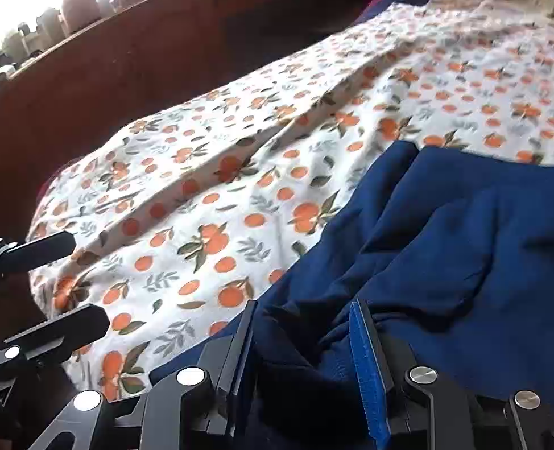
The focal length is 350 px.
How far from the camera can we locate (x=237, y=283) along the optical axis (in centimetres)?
29.3

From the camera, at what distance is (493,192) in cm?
23.5

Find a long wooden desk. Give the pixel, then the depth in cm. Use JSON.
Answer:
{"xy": [139, 34], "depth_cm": 94.0}

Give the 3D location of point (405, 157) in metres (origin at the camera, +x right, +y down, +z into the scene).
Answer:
(0.129, -0.069, 0.332)

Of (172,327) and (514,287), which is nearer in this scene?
(514,287)

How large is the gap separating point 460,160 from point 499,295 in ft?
0.586

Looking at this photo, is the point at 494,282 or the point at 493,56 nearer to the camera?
the point at 494,282

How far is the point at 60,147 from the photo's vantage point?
34.95 inches

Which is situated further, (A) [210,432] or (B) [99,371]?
(B) [99,371]

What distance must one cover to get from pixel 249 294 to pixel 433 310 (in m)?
0.155

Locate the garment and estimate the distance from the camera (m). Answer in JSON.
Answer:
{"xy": [508, 245], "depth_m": 0.182}

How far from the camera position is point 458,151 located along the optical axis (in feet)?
1.040

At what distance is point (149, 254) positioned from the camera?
1.151 ft

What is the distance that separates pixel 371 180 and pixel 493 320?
193 mm

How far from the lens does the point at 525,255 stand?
0.558 feet

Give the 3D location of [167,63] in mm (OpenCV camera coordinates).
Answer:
(-379, -539, 1051)

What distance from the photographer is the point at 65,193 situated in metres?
0.502

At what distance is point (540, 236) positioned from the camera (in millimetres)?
169

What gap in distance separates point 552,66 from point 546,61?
0.090ft
